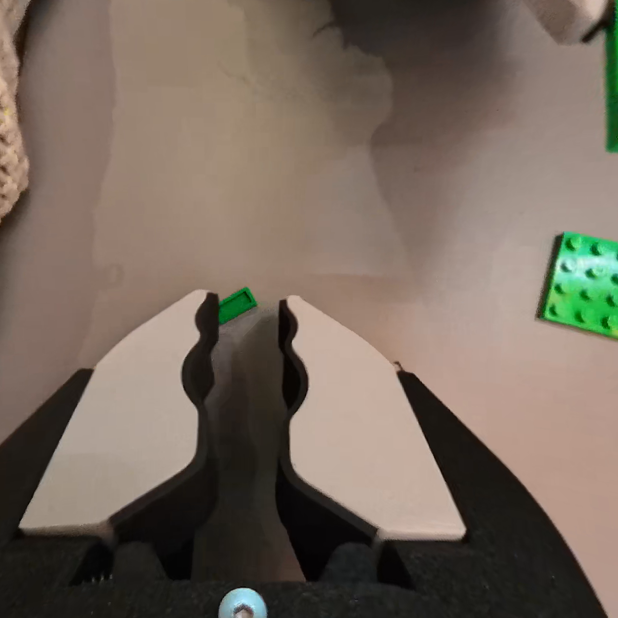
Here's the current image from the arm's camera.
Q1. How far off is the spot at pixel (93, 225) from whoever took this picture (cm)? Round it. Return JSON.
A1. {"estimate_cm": 16}

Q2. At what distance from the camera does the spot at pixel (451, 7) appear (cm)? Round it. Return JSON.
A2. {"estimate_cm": 18}

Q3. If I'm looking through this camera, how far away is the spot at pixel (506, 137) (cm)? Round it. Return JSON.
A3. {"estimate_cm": 17}

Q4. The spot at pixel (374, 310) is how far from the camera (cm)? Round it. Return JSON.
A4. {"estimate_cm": 16}

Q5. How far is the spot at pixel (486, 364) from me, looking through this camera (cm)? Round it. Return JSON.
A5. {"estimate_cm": 15}

